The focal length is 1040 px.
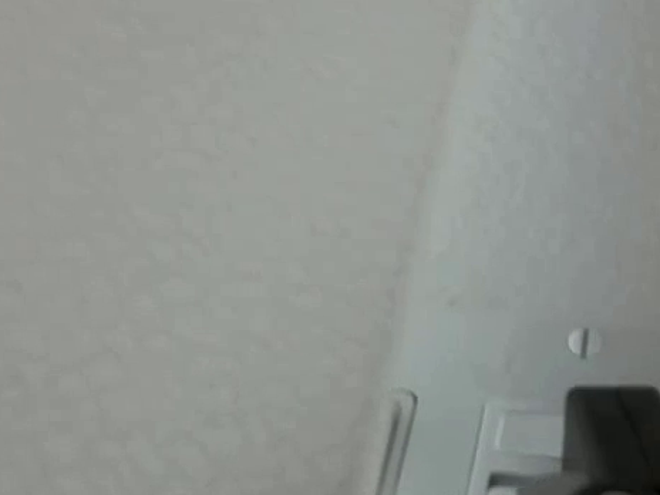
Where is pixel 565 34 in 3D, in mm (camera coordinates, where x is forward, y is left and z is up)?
(222, -50, 45)

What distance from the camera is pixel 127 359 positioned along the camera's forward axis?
0.229 m

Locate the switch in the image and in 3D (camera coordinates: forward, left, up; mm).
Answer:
(529, 433), at (184, -36, -34)

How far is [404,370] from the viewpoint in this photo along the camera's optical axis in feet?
0.674

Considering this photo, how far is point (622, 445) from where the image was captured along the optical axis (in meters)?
0.139

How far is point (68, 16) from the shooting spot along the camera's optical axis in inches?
9.72

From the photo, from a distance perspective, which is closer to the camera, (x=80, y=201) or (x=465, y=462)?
(x=465, y=462)

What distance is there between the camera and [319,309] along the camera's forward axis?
22.4 cm

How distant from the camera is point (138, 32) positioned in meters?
0.243

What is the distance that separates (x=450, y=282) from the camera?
0.216 m

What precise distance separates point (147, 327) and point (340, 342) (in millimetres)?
43

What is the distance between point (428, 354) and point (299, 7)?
0.275 ft

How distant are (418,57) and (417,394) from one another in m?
0.075

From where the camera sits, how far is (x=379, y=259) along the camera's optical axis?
224 mm

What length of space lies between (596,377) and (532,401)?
1.3cm

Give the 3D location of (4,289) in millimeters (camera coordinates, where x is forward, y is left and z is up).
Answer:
(239, 72, -10)
